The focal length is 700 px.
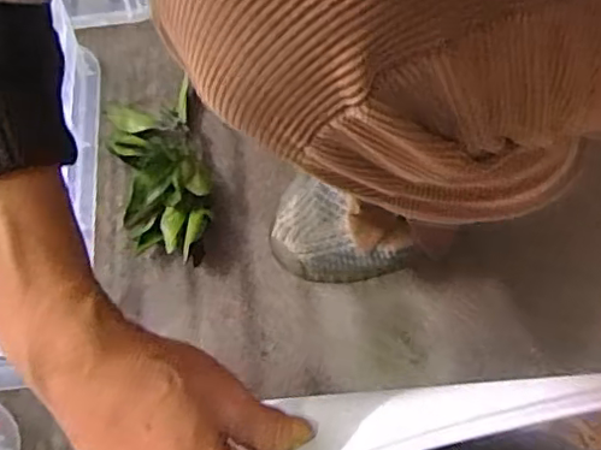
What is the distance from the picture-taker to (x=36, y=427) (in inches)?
17.36

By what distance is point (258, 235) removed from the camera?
0.53 m

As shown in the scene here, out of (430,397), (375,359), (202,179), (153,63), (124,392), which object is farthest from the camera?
(153,63)

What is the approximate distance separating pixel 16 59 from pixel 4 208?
0.200 feet

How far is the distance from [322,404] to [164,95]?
0.33m

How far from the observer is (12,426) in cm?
44.0

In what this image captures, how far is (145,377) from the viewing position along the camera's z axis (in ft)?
0.88

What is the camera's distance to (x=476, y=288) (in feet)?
1.66

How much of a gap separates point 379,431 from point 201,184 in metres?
0.26

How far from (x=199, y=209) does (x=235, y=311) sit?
0.262 feet

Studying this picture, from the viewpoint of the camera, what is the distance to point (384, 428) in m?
0.32

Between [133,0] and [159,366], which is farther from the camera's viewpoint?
[133,0]

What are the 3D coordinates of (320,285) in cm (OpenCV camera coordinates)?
(1.5, 4.3, 50.0)

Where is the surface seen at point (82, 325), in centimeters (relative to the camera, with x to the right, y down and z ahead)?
(-8.1, 3.7, 26.0)

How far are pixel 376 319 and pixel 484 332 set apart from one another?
0.246 feet

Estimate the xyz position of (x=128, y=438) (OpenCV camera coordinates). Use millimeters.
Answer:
(-65, 81, 267)

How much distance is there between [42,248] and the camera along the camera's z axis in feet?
0.85

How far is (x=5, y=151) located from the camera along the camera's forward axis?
0.26m

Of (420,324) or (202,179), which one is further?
(202,179)

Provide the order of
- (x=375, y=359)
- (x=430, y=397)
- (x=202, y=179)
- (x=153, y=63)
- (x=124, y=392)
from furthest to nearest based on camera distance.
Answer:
1. (x=153, y=63)
2. (x=202, y=179)
3. (x=375, y=359)
4. (x=430, y=397)
5. (x=124, y=392)

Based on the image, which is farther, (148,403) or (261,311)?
(261,311)

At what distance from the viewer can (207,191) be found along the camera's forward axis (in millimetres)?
524

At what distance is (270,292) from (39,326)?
0.25 meters
